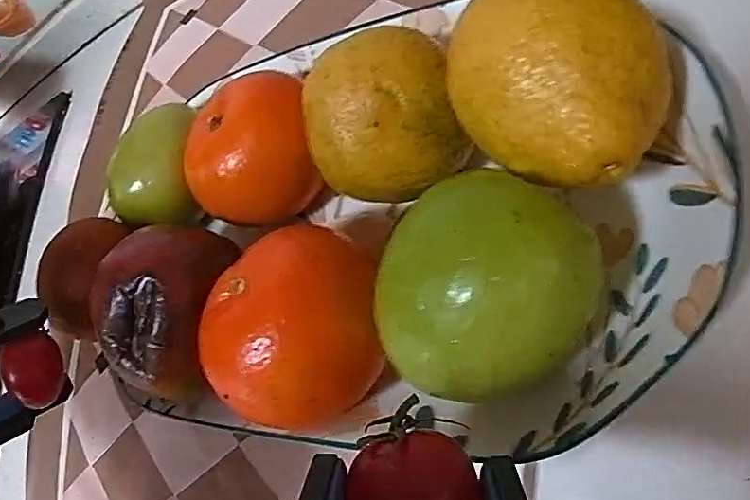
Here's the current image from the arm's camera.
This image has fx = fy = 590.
1. To nest the green apple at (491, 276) onto the tomato at (33, 369), which horizontal direction must the green apple move as the camera sees it: left or right?
left
2. With y pointing up, when moving the mouse from the green apple to the tomato at (33, 369), is the vertical offset negative or positive?
negative
3. If the tomato at (33, 369) were nudged slightly leftward in the image, would it get farther sideways from the green apple?
yes
4. If a printer prints this photo starting from its top edge, which of the green apple or the tomato at (33, 369) gets printed first?
the green apple
5. Claim one: the green apple is longer than the tomato at (33, 369). Claim two: the green apple is shorter than the tomato at (33, 369). Which one can be rejected, claim one or claim two?
claim two
6. Of the two sideways gaps around the plate at (669, 229), is the gap to the left border the smaller one?
no
